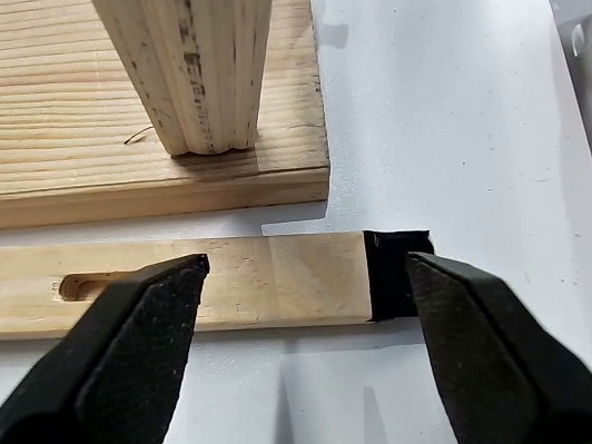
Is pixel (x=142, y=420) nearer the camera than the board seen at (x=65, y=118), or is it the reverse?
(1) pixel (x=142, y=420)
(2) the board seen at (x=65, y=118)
1
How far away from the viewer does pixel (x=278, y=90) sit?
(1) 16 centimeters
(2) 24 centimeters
1
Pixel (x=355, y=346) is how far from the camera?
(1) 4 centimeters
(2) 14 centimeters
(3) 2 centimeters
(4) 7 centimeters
2
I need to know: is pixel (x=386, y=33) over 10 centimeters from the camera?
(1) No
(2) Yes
2
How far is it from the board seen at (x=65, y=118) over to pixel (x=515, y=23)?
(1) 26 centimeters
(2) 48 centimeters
1
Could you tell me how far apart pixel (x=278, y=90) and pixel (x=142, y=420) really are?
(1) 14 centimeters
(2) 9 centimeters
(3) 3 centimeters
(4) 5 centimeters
1
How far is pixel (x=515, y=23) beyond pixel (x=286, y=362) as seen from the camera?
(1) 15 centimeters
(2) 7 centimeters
2
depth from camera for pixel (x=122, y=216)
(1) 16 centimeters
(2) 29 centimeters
1
